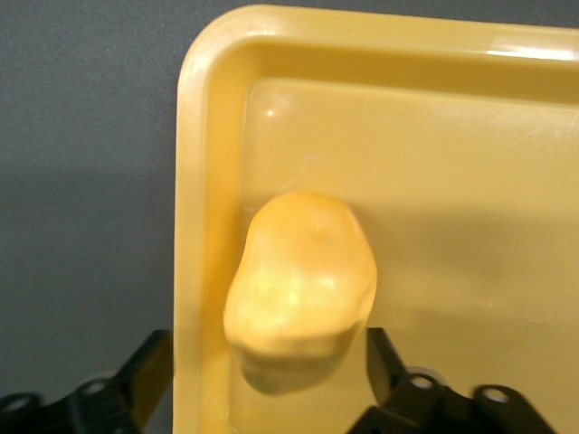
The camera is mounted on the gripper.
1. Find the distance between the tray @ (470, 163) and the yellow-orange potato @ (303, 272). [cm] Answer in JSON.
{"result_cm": 10.6}
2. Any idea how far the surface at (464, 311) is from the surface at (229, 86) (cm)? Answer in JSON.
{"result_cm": 17.4}
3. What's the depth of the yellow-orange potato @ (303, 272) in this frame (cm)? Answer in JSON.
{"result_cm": 14.9}
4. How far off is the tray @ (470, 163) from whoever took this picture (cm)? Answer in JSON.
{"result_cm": 17.9}
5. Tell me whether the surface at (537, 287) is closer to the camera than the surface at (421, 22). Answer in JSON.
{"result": false}
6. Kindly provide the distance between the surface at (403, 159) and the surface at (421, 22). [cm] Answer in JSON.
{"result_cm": 6.3}
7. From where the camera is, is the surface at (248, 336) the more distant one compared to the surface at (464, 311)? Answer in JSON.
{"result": false}
